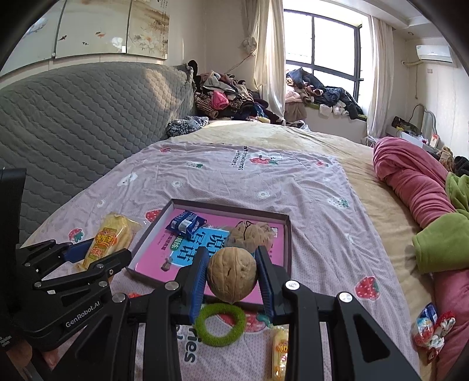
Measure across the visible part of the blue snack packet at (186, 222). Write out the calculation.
Real size ≈ 5.9 cm
Edges: (180, 234), (193, 212)
Size in the image = sqrt((193 - 180)^2 + (234 - 212)^2) = 26 px
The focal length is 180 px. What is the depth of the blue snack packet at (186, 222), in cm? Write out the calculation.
Depth = focal length * real size / size in the image = 180 * 5.9 / 26 = 40.8 cm
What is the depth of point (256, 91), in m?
2.058
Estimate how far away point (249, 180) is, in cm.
57.1
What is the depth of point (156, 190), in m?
0.530
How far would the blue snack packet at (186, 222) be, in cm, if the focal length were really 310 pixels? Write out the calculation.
Depth = focal length * real size / size in the image = 310 * 5.9 / 26 = 70.3 cm
